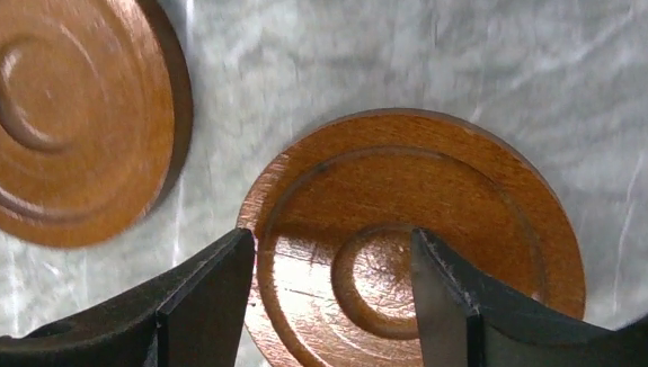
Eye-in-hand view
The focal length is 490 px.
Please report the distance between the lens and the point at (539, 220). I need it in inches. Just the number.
5.2
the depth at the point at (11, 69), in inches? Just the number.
6.8
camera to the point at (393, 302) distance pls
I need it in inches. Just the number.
6.1
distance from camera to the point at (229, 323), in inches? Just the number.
4.8
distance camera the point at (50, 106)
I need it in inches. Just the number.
6.8
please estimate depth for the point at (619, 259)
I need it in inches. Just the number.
5.5
